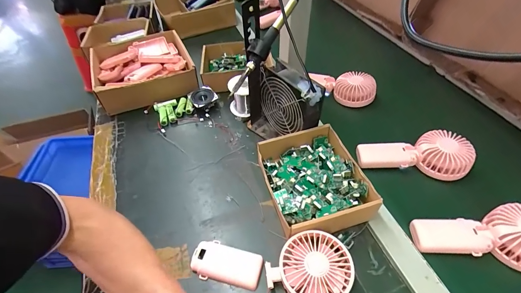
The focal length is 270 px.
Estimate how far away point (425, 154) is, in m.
0.458
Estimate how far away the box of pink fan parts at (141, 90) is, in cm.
67.7
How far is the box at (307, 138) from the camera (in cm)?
43.9
